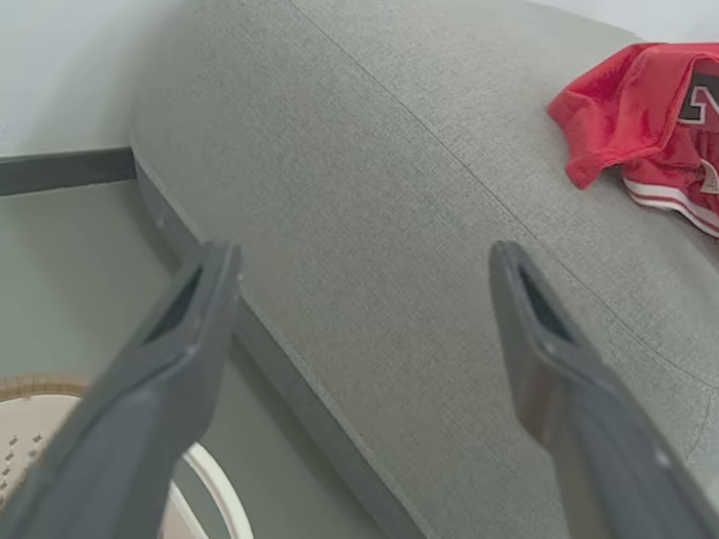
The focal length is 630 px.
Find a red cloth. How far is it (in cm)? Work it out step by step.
Pixel: (648, 108)
Edges: (686, 44), (686, 216)
Apparent size = 216 - 44 = 172 px
Real size: about 12.3 cm
Distance from the camera = focal length * real size / apparent size = 630 * 12.3 / 172 = 45.1 cm
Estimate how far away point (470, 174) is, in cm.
42.2
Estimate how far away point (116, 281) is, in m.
0.61
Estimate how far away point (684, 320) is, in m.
0.40
